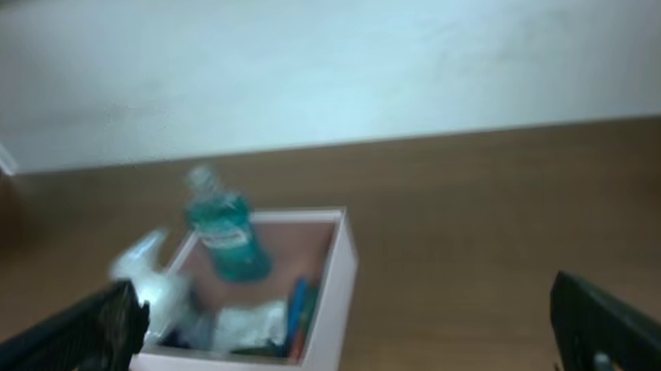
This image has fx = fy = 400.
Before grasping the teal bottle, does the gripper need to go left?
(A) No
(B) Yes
B
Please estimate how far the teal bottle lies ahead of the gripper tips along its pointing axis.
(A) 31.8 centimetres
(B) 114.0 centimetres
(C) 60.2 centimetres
A
